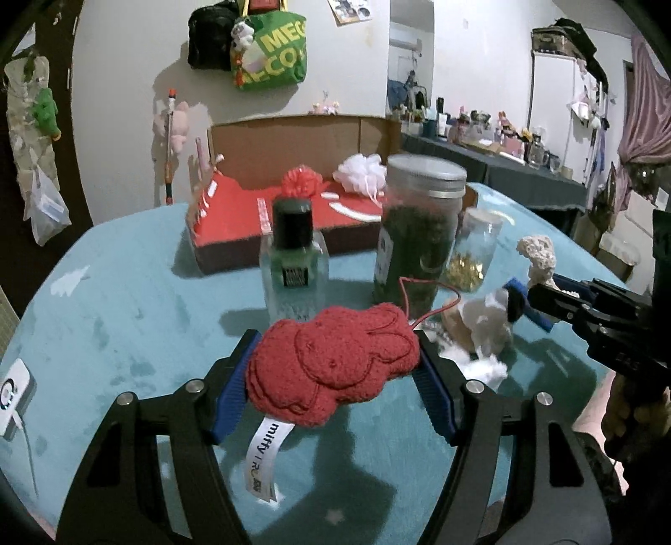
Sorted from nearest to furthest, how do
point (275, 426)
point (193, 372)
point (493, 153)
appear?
point (275, 426), point (193, 372), point (493, 153)

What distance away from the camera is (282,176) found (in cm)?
46.5

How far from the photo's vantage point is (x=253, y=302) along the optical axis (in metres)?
0.23

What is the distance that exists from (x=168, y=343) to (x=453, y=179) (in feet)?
0.80

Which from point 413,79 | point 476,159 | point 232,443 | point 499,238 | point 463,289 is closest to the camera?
point 232,443

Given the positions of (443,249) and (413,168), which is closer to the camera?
(413,168)

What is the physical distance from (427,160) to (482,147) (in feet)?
3.92

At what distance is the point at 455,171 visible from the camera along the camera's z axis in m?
0.15

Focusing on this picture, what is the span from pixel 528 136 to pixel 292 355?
2016mm

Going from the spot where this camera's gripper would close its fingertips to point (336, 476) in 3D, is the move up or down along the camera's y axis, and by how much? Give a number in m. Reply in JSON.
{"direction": "down", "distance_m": 0.082}

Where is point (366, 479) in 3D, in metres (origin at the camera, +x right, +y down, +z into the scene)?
(0.018, 0.118, 0.108)

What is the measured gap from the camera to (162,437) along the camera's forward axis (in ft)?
0.37

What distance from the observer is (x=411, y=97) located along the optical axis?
1.16m

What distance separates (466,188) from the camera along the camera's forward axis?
1.039 ft

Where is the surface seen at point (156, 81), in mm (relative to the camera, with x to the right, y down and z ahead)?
(-835, -876, 760)

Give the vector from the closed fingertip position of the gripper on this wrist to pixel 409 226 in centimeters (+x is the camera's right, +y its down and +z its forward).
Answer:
(5.0, -6.2, 3.3)

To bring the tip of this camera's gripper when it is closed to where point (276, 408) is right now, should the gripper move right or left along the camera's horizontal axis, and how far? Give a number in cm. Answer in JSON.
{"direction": "left", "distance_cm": 1.9}

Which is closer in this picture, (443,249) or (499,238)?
(443,249)

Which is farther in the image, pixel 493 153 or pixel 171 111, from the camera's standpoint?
pixel 493 153

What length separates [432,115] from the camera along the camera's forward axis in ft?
3.69

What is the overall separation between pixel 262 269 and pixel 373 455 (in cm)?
13.2

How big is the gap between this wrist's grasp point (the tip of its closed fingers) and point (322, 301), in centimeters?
5.4

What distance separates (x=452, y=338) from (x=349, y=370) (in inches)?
5.28

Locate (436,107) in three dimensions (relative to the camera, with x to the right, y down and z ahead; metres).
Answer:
(0.601, -0.933, 1.218)

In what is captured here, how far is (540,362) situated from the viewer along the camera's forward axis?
0.537ft

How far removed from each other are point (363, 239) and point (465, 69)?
1639 mm

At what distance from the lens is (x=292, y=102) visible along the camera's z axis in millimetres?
1047
